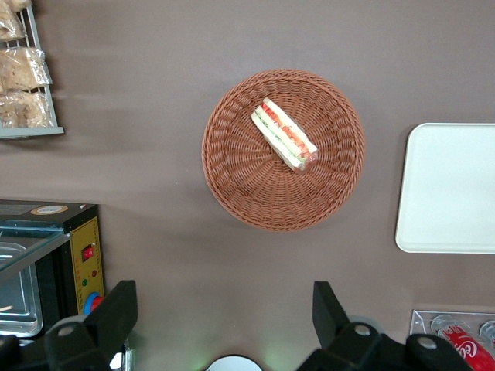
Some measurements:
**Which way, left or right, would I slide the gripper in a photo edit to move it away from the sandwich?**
left

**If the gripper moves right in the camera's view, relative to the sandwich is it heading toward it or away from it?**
toward it

